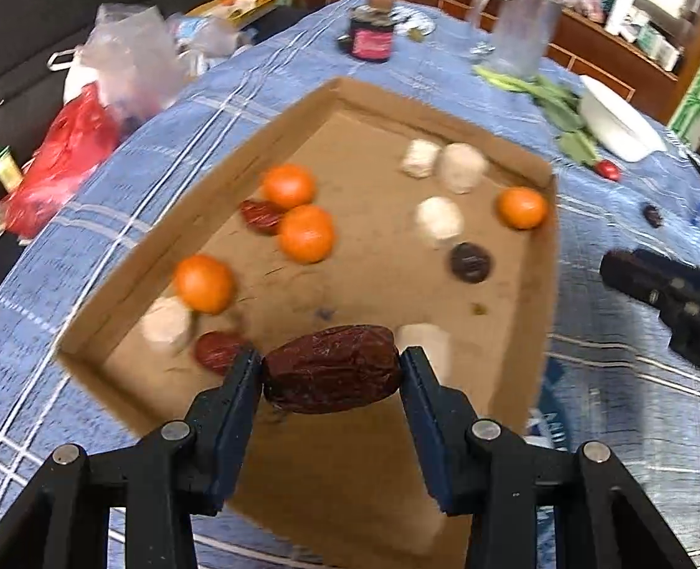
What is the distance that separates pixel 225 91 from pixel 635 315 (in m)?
0.408

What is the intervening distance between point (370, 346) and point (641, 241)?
1.180 feet

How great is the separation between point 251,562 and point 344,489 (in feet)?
0.187

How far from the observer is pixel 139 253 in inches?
6.87

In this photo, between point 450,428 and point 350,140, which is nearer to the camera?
point 450,428

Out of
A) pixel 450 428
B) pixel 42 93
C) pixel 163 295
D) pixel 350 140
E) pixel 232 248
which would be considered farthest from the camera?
pixel 42 93

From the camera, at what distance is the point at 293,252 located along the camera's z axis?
212 mm

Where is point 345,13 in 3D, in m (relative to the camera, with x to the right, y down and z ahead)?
(-0.001, -0.411, 0.478)

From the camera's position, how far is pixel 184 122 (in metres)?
0.273

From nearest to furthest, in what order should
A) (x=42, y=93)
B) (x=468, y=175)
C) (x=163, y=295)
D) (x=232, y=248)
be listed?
(x=163, y=295)
(x=232, y=248)
(x=468, y=175)
(x=42, y=93)

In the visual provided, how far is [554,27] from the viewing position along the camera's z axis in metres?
0.362

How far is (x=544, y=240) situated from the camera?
0.244 m

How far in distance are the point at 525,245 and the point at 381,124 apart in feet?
0.522

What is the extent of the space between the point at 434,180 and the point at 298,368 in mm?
225

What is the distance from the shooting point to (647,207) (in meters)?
0.329

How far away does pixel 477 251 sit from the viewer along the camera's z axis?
9.02 inches

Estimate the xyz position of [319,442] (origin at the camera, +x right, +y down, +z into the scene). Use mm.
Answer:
(-14, 76, 172)

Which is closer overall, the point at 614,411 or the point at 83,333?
the point at 83,333

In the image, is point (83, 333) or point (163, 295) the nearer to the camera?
point (83, 333)

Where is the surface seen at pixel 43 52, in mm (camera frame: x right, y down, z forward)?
(-729, -540, 563)

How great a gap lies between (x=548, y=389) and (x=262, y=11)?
4.025 feet

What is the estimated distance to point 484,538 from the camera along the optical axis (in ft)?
0.162

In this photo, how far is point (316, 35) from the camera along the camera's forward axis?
0.405 m
